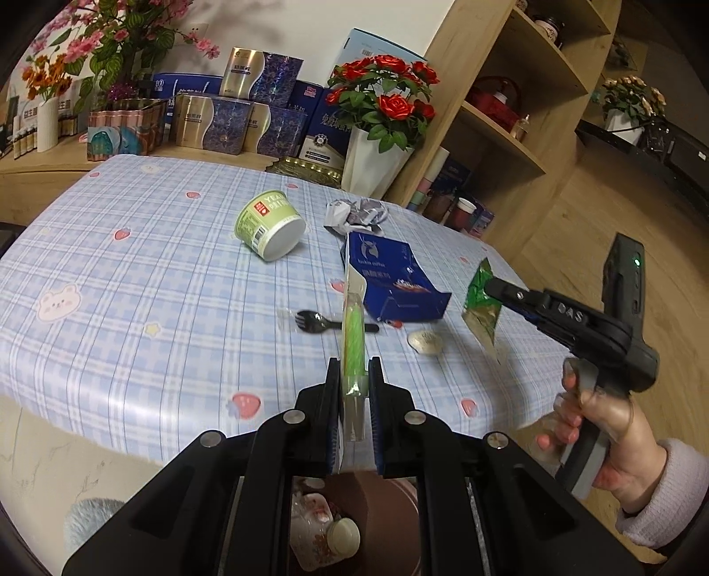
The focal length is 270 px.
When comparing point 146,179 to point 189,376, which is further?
point 146,179

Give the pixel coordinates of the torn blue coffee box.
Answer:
(390, 284)

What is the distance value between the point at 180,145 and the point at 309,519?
1.015 metres

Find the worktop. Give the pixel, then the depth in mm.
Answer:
[133, 284], 231 mm

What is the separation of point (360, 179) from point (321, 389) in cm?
67.7

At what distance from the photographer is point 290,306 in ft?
1.012

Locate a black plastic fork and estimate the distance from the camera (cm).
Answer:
(319, 322), 30.1 cm

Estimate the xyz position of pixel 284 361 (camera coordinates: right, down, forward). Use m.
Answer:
(-0.066, 0.065, 0.253)

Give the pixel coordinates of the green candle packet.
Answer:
(353, 337)

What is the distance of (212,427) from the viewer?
0.178 meters

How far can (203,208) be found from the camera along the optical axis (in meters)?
0.381

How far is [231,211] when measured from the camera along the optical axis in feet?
1.326

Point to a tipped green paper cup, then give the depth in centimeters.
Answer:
[270, 224], 30.2 centimeters

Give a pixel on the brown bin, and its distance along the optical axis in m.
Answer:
(390, 501), 0.356 m

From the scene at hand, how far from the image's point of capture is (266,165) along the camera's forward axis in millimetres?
688

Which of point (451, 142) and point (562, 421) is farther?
point (451, 142)

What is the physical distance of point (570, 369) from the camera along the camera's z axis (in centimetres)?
17.5

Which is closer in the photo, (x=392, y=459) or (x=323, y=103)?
(x=392, y=459)

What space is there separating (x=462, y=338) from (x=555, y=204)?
0.770m

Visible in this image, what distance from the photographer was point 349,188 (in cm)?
70.8

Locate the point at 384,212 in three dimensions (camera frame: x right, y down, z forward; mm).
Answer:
(54, -136, 439)

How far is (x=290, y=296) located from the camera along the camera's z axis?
1.047 feet

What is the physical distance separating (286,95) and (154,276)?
66.3 cm
